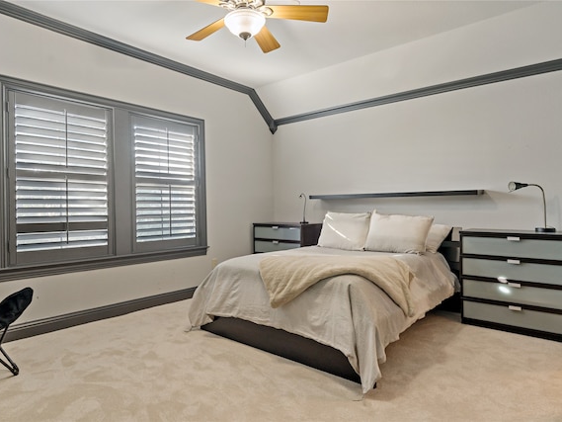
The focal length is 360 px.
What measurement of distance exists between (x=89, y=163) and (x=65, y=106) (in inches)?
21.8

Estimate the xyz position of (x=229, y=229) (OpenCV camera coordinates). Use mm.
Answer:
(-698, 255, 4812)

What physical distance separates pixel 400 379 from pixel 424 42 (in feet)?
10.4

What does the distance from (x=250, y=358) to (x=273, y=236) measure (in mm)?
2392

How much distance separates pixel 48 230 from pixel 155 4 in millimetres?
2162

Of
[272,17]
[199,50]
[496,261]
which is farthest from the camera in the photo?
[199,50]

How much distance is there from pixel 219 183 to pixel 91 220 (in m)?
1.71

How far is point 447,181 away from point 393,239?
1.01 metres

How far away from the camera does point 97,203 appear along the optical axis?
136 inches

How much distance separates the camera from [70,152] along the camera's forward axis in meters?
3.27

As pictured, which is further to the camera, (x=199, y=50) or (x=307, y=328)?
(x=199, y=50)

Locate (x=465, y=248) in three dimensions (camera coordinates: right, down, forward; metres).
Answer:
(1.67, 0.34, 3.28)

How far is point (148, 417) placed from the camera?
1.83 m

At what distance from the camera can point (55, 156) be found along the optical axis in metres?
3.17

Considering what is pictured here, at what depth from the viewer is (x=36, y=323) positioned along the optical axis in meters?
3.01

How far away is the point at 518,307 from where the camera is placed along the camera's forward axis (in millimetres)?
2994

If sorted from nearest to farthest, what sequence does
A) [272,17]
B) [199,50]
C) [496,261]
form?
[272,17], [496,261], [199,50]

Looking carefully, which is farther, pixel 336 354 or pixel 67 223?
pixel 67 223

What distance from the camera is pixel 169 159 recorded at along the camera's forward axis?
414 centimetres

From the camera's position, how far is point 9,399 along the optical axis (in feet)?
6.50

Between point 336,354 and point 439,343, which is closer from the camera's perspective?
point 336,354

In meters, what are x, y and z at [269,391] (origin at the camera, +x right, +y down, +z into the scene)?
(-0.07, 1.06, 2.08)

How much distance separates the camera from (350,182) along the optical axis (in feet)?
15.2
